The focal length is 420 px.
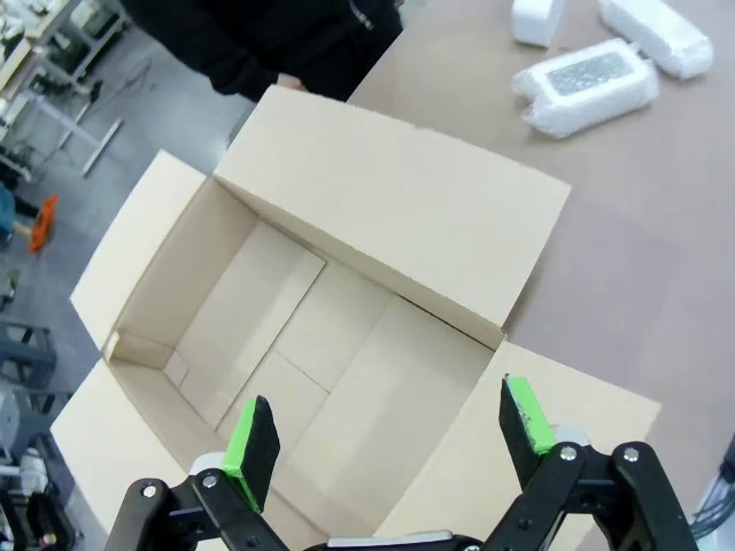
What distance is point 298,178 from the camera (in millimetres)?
379

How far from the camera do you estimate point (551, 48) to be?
1.502ft

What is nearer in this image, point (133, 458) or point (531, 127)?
point (133, 458)

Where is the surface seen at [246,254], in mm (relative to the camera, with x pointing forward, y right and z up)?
(510, -153, 32)

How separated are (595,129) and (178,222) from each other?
0.49 meters

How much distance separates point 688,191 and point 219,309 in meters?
0.57

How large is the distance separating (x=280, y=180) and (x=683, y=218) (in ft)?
1.38

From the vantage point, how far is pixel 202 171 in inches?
77.64

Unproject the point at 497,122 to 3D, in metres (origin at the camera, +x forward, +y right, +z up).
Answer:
(0.451, 0.155, 0.187)

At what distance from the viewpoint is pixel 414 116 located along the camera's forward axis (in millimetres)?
492

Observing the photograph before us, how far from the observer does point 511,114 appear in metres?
0.45

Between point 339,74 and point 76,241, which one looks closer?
point 339,74

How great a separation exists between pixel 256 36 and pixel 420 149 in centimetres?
49.1

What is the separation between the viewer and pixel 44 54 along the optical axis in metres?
2.80

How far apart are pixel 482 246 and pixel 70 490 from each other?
238.5cm

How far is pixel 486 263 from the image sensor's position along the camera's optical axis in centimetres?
29.4

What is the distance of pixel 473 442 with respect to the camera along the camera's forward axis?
255 mm

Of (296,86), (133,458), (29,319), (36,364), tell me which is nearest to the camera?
(133,458)

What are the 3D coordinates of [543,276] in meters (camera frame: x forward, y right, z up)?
(0.382, 0.173, 0.004)

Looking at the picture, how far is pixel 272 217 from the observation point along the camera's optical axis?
0.45 m

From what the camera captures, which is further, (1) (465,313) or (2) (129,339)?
(2) (129,339)

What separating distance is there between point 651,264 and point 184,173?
1.711 feet

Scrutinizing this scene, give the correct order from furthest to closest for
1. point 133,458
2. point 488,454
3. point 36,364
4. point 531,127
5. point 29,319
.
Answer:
point 29,319, point 36,364, point 531,127, point 133,458, point 488,454
